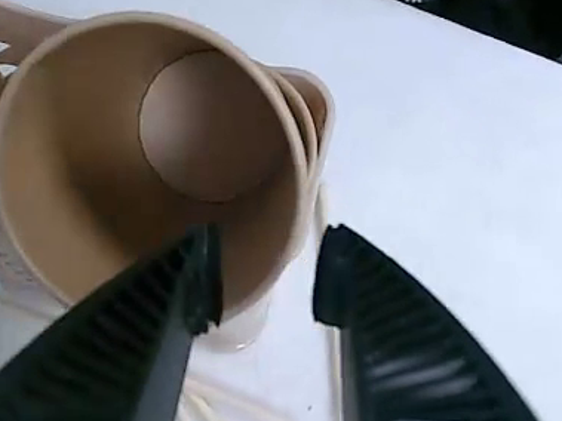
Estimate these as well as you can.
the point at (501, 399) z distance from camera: 92 millimetres.
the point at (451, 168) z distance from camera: 394 millimetres.
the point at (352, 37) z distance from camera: 420 millimetres.
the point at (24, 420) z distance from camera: 86 millimetres.
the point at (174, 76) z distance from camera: 211 millimetres.
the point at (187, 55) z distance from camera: 205 millimetres.
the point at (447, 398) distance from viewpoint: 92 millimetres.
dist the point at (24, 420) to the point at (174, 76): 143 millimetres.
